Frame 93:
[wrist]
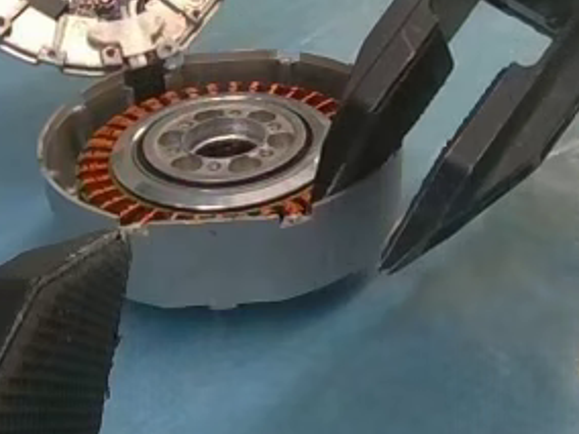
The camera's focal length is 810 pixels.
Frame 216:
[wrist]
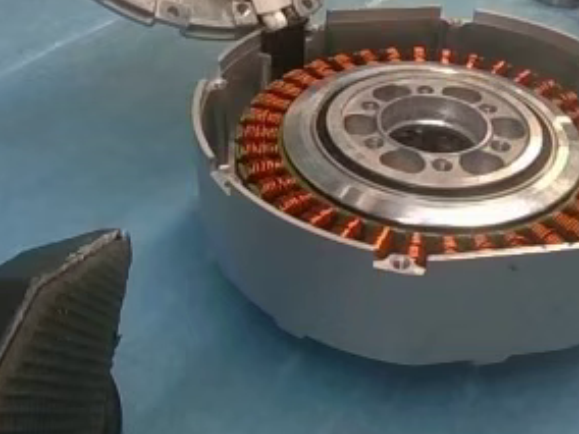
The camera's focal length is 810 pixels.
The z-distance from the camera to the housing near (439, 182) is 14.6 cm.
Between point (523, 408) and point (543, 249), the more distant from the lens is point (523, 408).
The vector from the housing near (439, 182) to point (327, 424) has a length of 4.8 cm.
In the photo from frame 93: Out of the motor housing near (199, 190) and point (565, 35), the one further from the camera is the motor housing near (199, 190).
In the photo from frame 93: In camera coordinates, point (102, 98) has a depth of 23.8 cm.
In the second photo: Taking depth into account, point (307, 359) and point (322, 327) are 2.0 cm apart.
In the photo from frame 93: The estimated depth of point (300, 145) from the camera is 21.3 cm.
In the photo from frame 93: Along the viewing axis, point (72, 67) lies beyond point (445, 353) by 3.9 cm.
